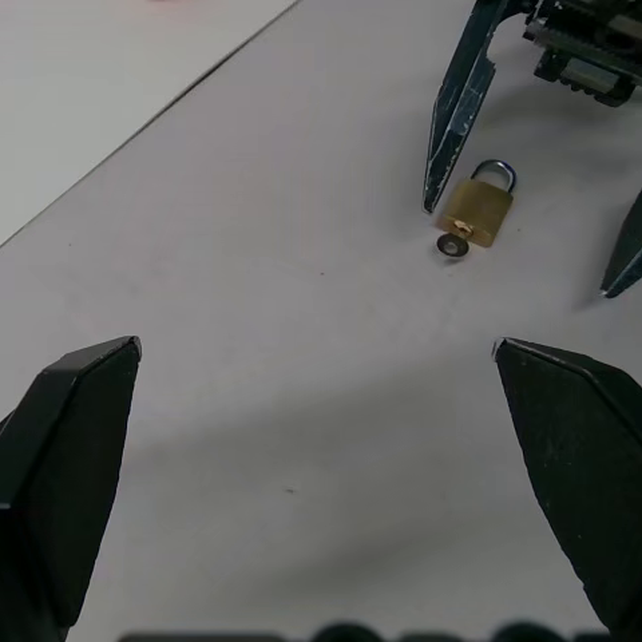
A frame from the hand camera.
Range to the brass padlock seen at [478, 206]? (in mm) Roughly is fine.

207

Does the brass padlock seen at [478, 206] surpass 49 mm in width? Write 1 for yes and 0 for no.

0

